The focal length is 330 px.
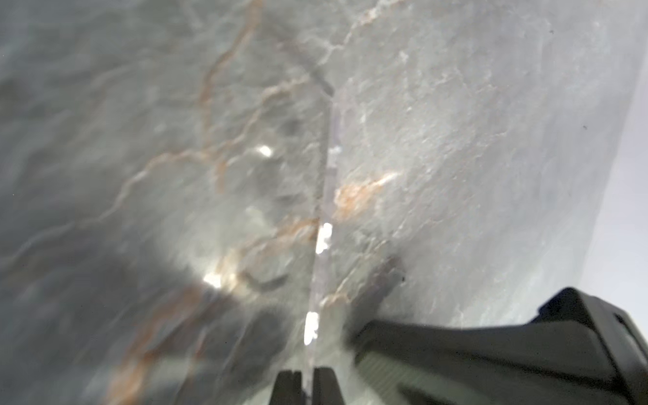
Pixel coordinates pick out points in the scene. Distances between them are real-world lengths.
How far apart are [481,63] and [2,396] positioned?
175 millimetres

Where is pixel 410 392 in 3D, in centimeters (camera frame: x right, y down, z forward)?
(2.9, 6.0, 11.4)

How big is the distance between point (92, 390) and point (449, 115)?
0.139 meters

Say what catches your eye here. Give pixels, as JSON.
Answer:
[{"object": "clear ruler", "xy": [324, 217]}]

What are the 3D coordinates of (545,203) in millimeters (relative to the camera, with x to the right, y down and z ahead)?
(172, 1, 273)

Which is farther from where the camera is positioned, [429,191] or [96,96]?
[429,191]

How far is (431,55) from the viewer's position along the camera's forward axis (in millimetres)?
117

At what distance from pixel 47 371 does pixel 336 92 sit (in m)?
0.086

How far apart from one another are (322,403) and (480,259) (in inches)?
6.01

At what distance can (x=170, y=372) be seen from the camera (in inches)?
2.92

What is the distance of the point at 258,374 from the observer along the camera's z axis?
0.095m

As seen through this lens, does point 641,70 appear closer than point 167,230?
No

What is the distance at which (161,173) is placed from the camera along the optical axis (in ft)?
0.205

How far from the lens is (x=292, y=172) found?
8.6 cm

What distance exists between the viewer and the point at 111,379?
0.065 m

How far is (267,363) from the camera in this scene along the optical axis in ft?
0.315

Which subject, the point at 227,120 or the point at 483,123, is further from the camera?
the point at 483,123

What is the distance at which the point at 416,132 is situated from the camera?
122 mm
